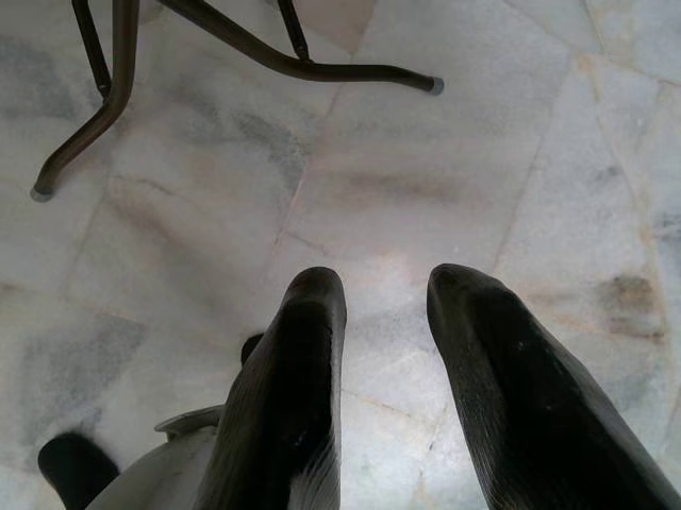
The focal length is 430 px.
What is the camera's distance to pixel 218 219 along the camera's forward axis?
65.8 cm

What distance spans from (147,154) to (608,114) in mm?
746

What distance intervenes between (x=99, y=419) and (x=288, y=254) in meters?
0.365

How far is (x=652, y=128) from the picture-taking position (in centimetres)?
69.9

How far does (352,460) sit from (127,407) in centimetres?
33.9

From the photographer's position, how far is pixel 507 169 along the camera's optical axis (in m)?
0.682

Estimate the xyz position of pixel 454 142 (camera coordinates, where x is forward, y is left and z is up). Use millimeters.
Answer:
(683, -179, 168)

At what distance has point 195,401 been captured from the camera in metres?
0.622

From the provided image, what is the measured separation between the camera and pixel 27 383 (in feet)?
2.040

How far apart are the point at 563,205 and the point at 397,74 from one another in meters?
0.334

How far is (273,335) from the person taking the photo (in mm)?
70

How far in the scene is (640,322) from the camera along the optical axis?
66.0 centimetres

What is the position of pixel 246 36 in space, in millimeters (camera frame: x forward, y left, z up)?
(435, 99, 216)

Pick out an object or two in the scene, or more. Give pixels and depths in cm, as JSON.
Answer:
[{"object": "black table legs", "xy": [267, 53], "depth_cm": 46.9}]

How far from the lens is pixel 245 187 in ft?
2.181
